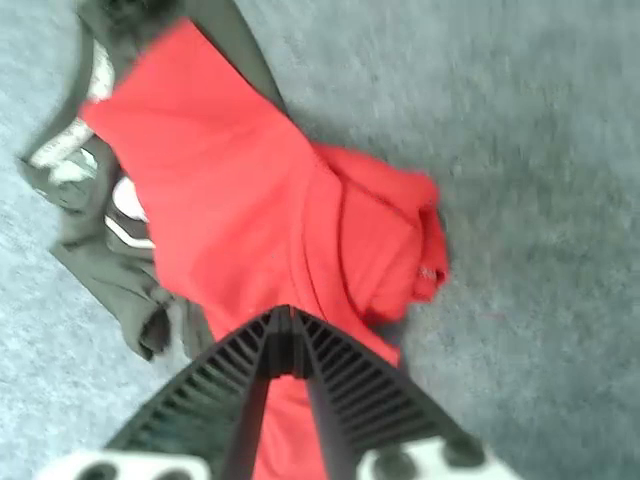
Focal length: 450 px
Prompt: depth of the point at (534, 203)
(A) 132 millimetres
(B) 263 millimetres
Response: (B)

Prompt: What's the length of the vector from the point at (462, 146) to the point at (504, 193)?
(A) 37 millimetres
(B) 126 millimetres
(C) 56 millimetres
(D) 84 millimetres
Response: (A)

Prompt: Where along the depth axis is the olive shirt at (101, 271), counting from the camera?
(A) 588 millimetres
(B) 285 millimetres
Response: (B)

